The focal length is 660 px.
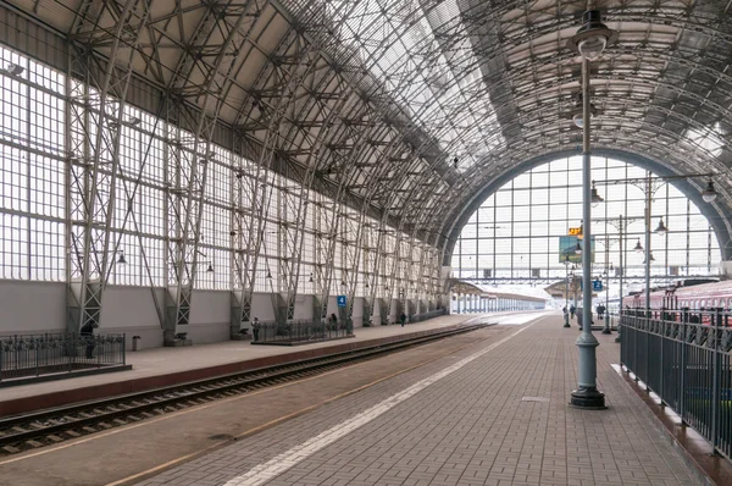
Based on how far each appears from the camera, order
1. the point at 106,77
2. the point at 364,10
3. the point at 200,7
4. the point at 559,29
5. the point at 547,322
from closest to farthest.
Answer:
the point at 106,77 → the point at 200,7 → the point at 364,10 → the point at 559,29 → the point at 547,322

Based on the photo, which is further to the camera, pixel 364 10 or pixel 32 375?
pixel 364 10

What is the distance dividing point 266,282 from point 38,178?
2049 cm

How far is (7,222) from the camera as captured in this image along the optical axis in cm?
2486

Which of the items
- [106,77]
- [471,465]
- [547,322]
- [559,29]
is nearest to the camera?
[471,465]

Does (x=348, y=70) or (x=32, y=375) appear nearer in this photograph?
(x=32, y=375)

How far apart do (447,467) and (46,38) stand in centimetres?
2508

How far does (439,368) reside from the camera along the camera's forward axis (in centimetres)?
2322

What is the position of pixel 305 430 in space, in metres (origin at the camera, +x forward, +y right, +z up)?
(11.57, -1.06, -3.29)

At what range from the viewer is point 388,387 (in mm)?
17797

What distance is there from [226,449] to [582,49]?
10.0 meters

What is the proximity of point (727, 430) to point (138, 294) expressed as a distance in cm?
2906

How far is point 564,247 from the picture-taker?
73.9 metres

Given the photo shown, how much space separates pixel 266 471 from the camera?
8.70 m

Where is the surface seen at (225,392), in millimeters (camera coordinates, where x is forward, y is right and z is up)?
(18484, -3960, -4200)

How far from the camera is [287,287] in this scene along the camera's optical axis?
152ft

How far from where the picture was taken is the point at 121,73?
31.2 m

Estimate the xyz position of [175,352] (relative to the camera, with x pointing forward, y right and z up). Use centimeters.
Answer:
(3058, -888, -508)

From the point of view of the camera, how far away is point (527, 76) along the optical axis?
5806 centimetres

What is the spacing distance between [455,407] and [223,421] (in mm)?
4896

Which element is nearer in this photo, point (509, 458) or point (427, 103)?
point (509, 458)

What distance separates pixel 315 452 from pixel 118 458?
3.02m

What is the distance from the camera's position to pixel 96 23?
27078 millimetres
